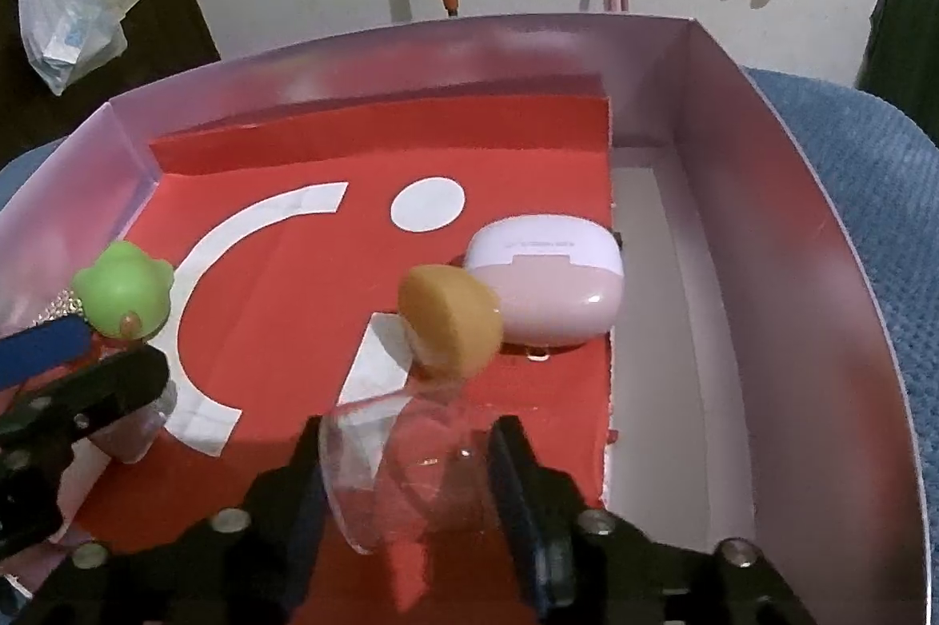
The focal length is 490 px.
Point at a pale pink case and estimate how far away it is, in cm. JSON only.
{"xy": [553, 272], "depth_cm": 13.8}
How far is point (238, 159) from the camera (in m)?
0.25
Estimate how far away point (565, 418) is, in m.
0.13
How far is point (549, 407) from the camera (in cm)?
13.7
